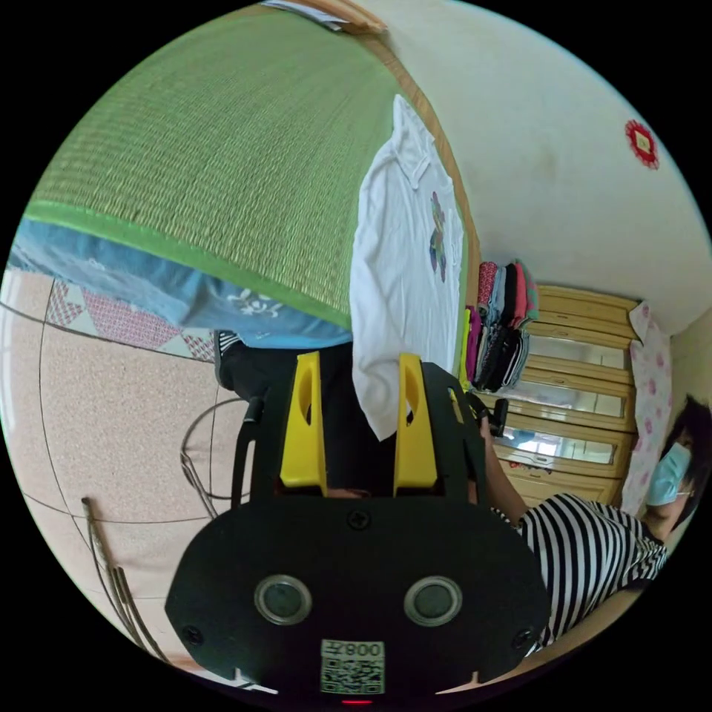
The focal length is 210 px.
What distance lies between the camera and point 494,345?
118.2 cm

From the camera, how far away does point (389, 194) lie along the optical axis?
0.854 feet

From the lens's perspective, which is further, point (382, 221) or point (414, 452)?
point (382, 221)

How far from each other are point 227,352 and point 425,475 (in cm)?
57.5

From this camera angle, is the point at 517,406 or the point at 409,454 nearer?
the point at 409,454

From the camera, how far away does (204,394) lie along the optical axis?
0.556 m

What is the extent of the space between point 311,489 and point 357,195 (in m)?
0.284

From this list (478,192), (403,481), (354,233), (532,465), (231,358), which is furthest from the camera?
(532,465)

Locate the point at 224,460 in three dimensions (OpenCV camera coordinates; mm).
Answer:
(-494, 362, 632)

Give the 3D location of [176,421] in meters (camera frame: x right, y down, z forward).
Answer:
(-0.558, 0.182, 0.482)

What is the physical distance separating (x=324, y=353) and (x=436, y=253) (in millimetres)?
395

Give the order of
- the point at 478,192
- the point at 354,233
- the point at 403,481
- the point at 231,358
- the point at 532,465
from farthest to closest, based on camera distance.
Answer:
1. the point at 532,465
2. the point at 478,192
3. the point at 231,358
4. the point at 354,233
5. the point at 403,481

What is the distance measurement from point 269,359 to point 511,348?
1.394m

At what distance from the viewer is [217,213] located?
9.8 centimetres

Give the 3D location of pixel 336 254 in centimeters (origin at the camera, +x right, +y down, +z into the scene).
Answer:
(-2.1, -10.6, 18.9)

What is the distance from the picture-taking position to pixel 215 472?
60.3 centimetres

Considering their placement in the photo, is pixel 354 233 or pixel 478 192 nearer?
pixel 354 233

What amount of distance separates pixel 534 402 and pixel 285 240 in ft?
6.182

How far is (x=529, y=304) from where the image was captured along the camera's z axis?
1.119 metres

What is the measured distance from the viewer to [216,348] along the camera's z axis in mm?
557

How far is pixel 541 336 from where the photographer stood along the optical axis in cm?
132.0

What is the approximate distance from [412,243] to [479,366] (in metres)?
1.133

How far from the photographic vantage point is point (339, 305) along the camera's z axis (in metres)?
0.199
